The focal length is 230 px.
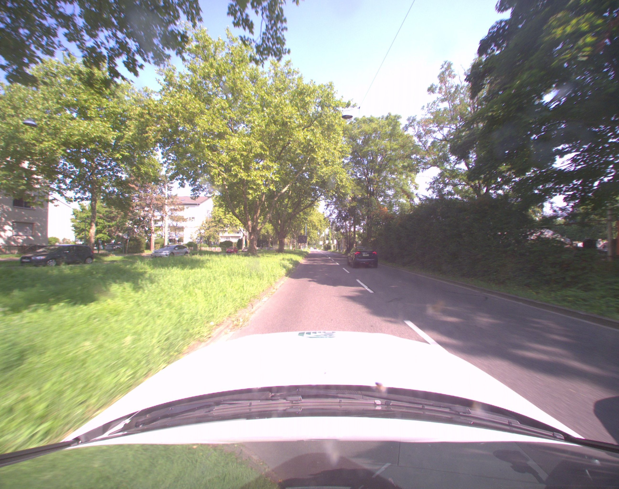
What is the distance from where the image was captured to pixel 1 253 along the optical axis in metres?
21.3

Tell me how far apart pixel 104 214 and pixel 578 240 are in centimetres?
4920

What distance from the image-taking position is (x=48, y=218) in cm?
2589

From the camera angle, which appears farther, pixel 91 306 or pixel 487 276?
pixel 487 276

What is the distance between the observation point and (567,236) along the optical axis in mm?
6478

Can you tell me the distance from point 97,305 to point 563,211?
12.4 m

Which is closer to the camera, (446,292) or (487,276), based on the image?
(446,292)

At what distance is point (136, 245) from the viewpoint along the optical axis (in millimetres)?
36515

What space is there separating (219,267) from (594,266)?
39.8 feet

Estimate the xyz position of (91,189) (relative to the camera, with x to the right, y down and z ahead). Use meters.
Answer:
(-20.28, -4.78, 21.10)

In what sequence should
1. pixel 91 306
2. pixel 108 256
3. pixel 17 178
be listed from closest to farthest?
pixel 91 306 < pixel 17 178 < pixel 108 256

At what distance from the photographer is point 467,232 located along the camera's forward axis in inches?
373

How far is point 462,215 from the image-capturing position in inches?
383

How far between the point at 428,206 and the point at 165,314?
11.8m

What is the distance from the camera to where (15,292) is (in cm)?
488

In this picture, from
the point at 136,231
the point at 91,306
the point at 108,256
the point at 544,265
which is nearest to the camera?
the point at 91,306

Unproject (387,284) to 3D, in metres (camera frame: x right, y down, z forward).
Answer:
(3.00, 1.67, 9.48)

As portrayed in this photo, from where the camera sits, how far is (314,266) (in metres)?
18.4

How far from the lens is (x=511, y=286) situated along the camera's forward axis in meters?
7.31

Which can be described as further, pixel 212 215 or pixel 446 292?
pixel 212 215

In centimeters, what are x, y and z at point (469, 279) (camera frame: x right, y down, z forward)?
(625, 144, 930)

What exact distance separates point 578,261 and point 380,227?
17.2 meters

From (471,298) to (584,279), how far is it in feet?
8.07
